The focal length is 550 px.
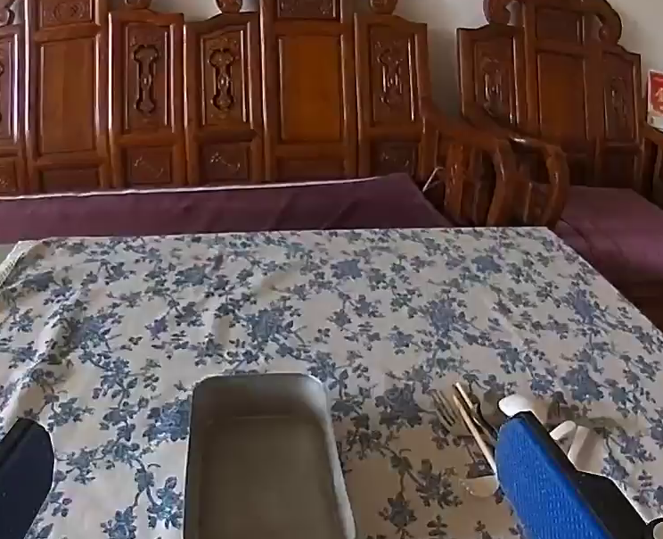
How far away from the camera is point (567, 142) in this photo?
64.16 inches

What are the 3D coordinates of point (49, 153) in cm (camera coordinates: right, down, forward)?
(-82.1, -34.2, 143.1)

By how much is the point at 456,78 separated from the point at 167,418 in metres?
1.426

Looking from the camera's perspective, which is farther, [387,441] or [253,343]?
[253,343]

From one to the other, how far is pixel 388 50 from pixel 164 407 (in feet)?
4.224

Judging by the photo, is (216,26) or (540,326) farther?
(216,26)

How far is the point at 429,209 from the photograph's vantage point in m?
1.374

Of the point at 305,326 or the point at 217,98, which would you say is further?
the point at 217,98

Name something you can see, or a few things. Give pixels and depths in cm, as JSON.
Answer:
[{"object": "blue floral tablecloth", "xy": [276, 311], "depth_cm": 71.3}, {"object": "carved wooden sofa", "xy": [187, 106], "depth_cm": 146.2}, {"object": "empty grey metal box", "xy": [267, 485], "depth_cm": 45.3}]

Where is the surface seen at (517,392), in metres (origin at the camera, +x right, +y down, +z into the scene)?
(0.212, 0.137, 0.586)

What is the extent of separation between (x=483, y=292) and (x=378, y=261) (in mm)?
174

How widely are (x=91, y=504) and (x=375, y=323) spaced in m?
0.413

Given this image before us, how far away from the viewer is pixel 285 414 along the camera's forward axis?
53.1 centimetres

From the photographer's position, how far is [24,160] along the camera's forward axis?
1.421m

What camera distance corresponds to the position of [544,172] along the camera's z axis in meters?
1.186

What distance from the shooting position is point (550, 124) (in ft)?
5.288

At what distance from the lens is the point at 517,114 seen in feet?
5.234

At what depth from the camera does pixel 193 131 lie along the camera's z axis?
147.8 cm
